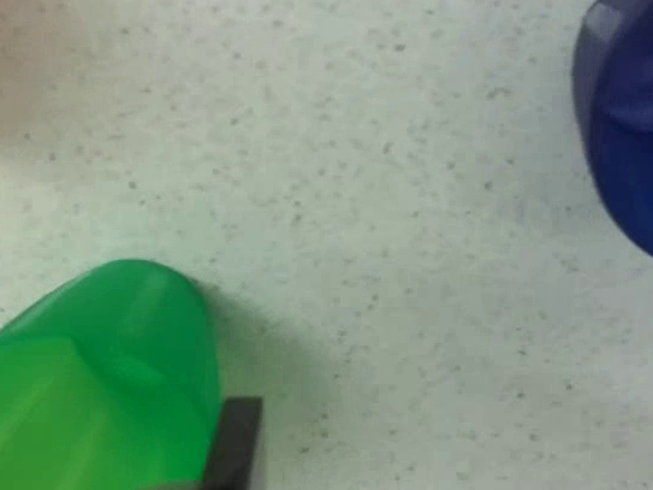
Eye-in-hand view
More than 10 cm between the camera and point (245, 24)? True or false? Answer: true
